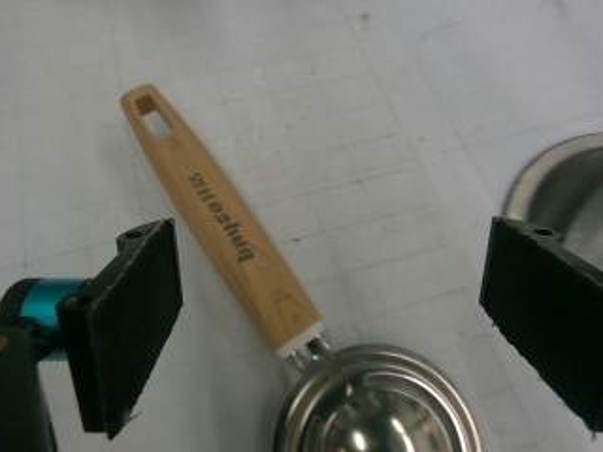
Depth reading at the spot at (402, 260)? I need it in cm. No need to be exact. Its depth is about 17 cm.
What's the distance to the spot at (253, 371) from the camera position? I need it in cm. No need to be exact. It's 15 cm away.
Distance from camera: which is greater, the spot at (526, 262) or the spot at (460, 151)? The farther one is the spot at (460, 151).
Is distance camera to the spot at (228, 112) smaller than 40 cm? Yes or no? Yes
